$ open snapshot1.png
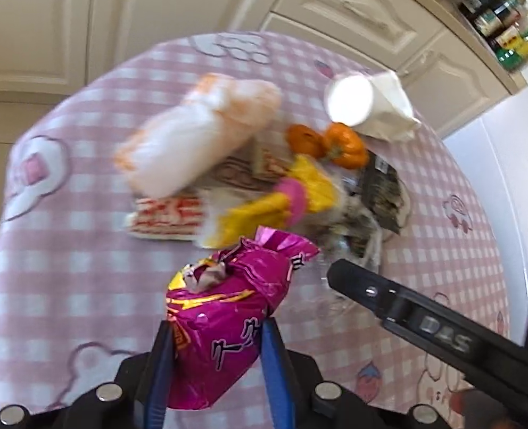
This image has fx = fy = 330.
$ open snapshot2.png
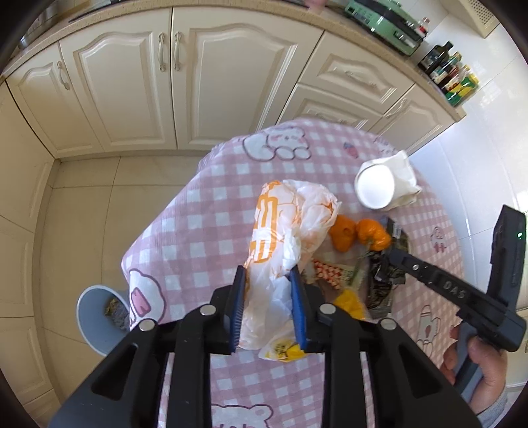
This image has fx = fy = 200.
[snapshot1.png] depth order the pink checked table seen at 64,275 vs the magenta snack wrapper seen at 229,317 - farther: pink checked table
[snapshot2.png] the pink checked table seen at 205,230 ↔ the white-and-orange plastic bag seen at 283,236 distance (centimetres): 8
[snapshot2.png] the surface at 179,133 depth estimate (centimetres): 75
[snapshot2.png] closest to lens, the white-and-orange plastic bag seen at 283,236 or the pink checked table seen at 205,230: white-and-orange plastic bag
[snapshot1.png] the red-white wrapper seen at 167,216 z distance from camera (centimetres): 18
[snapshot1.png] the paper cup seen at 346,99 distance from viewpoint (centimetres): 28
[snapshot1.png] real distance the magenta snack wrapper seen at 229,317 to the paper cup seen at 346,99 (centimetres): 24
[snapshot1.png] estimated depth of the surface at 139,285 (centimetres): 17
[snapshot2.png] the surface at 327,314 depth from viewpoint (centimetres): 7
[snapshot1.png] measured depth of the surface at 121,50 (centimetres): 73
